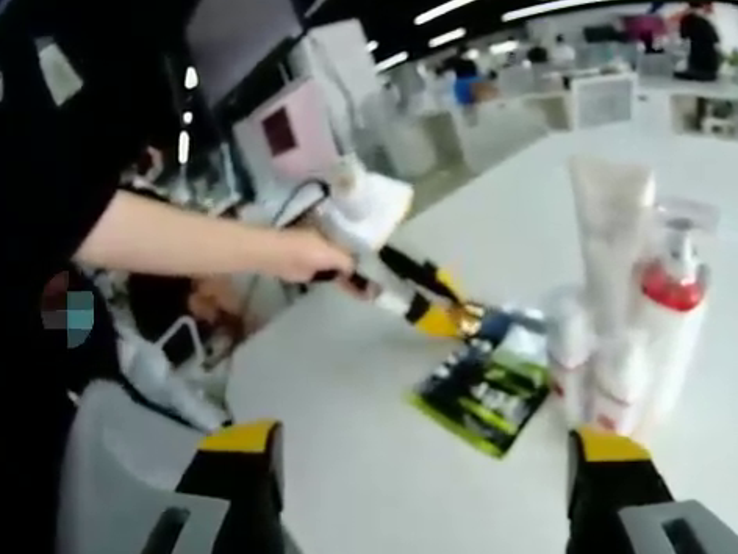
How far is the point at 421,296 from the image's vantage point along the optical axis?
34.2 cm

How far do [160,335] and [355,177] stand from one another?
1.537m

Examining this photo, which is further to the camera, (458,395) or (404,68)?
(404,68)

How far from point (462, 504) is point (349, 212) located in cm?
25.7

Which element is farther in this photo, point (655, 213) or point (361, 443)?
point (361, 443)

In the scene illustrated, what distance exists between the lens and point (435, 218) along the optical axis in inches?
25.91

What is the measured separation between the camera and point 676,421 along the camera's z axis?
14.9 cm

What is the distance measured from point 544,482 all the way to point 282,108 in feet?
2.812

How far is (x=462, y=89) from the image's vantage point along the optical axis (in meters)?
2.528

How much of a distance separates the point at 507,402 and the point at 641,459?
7.67 inches

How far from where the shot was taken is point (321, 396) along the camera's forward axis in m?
0.361

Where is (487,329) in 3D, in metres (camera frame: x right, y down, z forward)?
(0.124, 0.056, 0.333)

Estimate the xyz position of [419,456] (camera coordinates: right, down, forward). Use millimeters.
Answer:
(37, 150, 247)

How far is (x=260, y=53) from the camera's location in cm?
53.6

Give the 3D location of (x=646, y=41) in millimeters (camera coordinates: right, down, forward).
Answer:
(3284, -3059, 2228)

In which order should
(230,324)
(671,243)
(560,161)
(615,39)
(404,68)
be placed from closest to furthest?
1. (671,243)
2. (560,161)
3. (230,324)
4. (615,39)
5. (404,68)

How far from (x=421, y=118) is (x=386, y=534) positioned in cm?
362.7

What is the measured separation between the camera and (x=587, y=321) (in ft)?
0.501

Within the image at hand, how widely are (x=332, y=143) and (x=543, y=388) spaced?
24.03 inches

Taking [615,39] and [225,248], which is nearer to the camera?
[225,248]

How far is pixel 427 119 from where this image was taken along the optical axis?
10.594 ft

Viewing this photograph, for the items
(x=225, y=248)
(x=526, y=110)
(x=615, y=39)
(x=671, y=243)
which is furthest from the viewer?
(x=615, y=39)

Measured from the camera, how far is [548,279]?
0.357 metres
